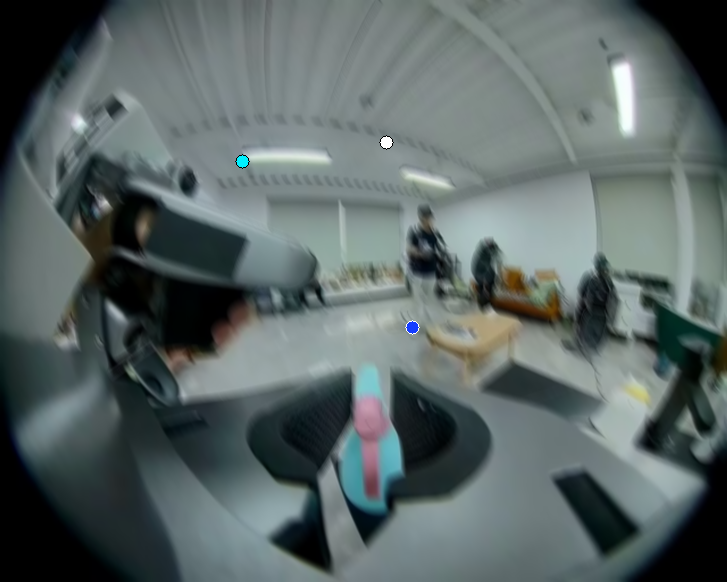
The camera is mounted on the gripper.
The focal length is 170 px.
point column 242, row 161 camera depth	2.2 m.
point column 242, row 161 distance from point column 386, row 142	2.5 m.
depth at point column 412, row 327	2.3 m.
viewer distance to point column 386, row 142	2.1 m.
